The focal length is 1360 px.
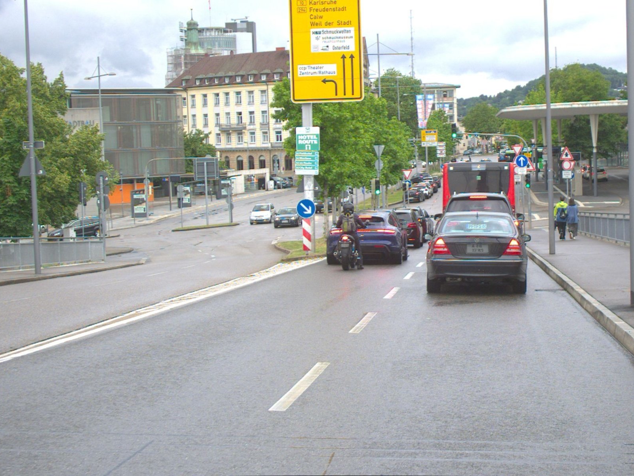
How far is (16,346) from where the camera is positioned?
48.3 ft

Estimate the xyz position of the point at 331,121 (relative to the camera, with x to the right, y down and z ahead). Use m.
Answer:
(0.55, -4.44, 52.14)

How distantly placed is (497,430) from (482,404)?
3.78 feet

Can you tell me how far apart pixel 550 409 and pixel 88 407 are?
3425 mm

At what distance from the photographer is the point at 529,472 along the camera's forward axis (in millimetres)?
7753

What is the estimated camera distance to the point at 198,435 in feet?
29.0

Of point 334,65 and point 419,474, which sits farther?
point 334,65

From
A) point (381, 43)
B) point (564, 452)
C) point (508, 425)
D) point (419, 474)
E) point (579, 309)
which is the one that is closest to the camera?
point (419, 474)

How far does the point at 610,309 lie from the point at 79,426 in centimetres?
998

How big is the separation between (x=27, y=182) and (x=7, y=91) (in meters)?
30.2

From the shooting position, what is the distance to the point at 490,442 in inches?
341

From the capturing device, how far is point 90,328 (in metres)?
17.0

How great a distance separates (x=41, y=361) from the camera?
1288 cm

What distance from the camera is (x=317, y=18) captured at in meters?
43.0

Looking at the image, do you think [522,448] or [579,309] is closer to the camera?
[522,448]

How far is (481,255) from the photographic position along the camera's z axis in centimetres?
2207

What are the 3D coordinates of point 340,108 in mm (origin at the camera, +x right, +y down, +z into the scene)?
(901, -4931, 52038)

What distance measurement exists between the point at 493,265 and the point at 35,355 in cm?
1041

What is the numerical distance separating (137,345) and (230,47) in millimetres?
29116

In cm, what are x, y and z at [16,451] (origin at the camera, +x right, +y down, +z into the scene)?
(-182, 128, 825)

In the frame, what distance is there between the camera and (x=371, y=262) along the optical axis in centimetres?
3246

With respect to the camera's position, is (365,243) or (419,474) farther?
(365,243)

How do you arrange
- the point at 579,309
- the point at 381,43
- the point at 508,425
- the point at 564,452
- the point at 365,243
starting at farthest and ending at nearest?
the point at 381,43, the point at 365,243, the point at 579,309, the point at 508,425, the point at 564,452
